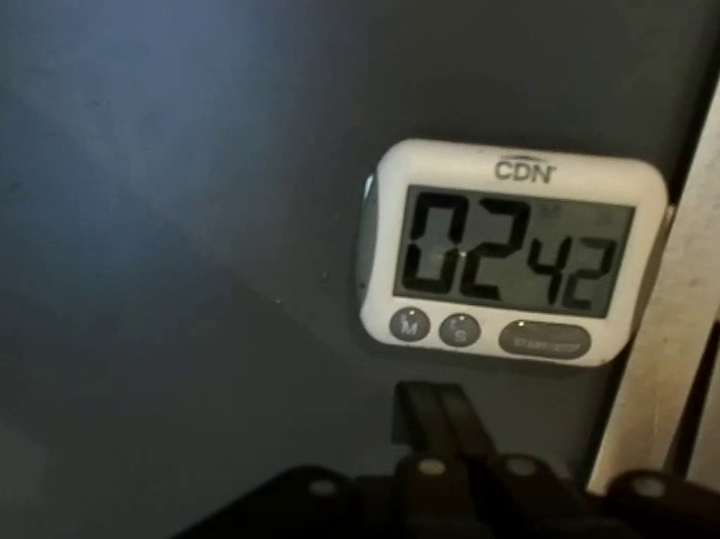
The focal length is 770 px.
**Question:** is the digital timer thinner than 0.05m across
(yes/no)
**Answer:** no

**Question:** Please give distance of the digital timer at column 508, row 231 from the wide button at column 531, row 339.
**Answer:** 0.033m

**Question:** Estimate how far from the lens the wide button at column 531, row 339 is.
**Answer:** 0.229m

